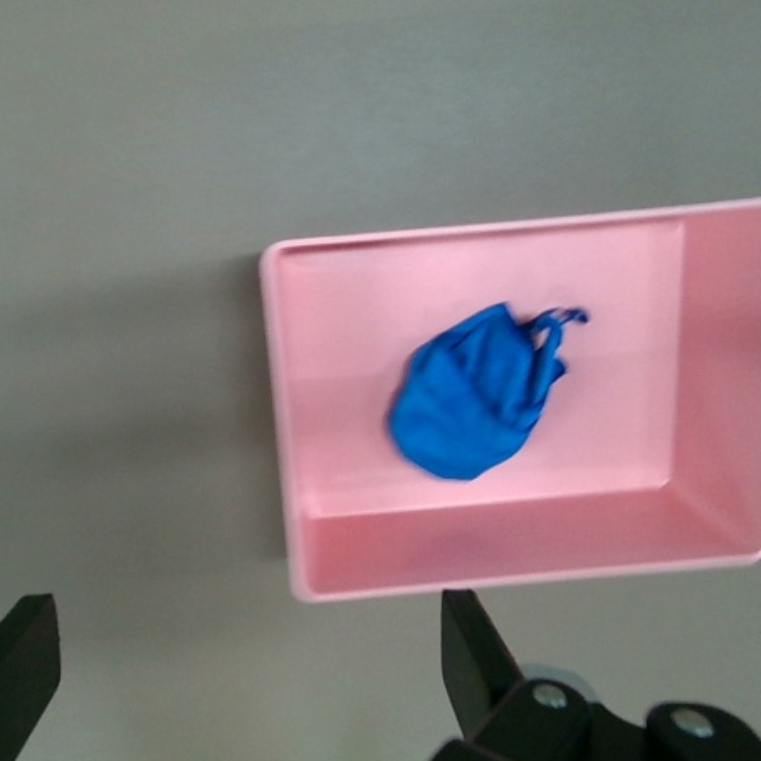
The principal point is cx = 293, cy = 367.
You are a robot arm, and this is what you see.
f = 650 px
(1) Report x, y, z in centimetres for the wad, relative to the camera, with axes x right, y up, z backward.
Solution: (13.5, -1.7, -48.4)
